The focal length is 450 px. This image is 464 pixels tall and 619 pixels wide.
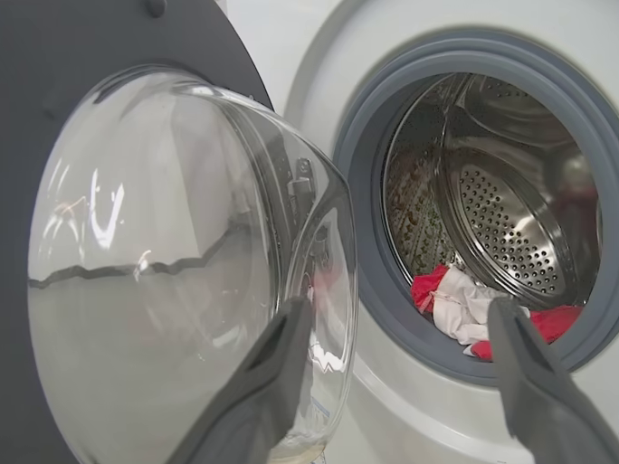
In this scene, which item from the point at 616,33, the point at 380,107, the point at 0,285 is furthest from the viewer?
the point at 380,107

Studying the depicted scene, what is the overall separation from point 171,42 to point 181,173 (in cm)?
8.2

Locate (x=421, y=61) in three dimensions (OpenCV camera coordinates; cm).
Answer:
(9.5, -14.7, 37.0)

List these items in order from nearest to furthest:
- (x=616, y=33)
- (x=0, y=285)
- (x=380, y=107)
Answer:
(x=0, y=285) < (x=616, y=33) < (x=380, y=107)

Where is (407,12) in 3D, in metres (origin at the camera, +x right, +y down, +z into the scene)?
(0.082, -0.186, 0.366)

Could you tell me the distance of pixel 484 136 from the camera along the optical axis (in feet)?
2.28

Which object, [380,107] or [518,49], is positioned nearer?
[518,49]

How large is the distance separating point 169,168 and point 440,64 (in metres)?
0.24

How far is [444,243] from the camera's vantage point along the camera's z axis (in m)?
0.75

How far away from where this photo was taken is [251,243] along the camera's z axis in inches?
10.64

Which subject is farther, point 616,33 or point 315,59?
point 315,59

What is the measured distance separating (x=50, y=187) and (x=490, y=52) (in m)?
0.30

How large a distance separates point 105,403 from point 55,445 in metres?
0.03

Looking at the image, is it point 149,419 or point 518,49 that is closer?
point 149,419

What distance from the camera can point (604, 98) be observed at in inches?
10.80

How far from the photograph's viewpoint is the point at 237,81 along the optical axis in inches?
12.72

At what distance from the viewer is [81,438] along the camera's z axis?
0.21 metres

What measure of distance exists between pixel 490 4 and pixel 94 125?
0.899 feet

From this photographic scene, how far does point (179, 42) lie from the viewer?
0.897 feet

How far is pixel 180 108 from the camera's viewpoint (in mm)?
254

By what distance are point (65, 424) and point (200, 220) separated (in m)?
0.11

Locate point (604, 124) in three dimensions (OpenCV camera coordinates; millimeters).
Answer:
(199, -74, 273)

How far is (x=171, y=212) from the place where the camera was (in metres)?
0.23
